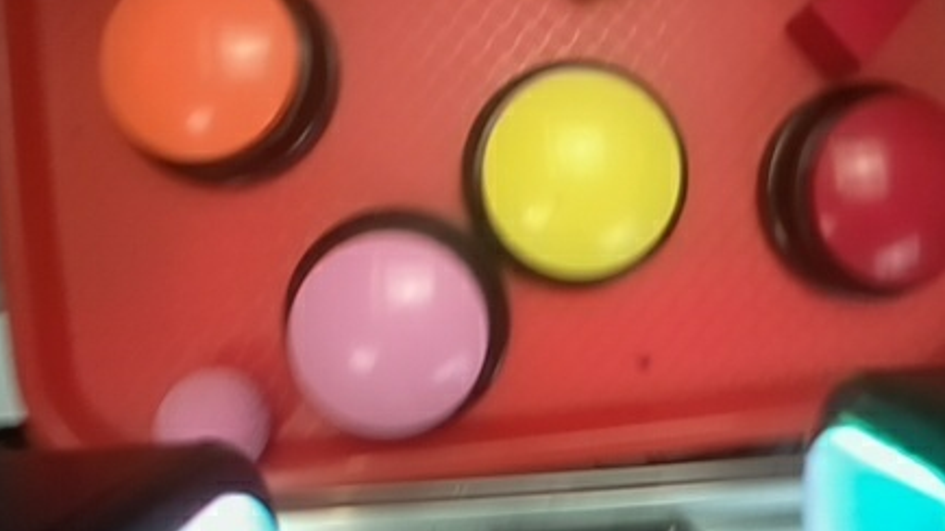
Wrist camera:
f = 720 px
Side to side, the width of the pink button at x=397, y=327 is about 75 mm.
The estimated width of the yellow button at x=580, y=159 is 74 mm.
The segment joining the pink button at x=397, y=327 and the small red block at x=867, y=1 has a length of 220 mm.
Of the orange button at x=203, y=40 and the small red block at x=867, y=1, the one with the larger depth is the small red block.
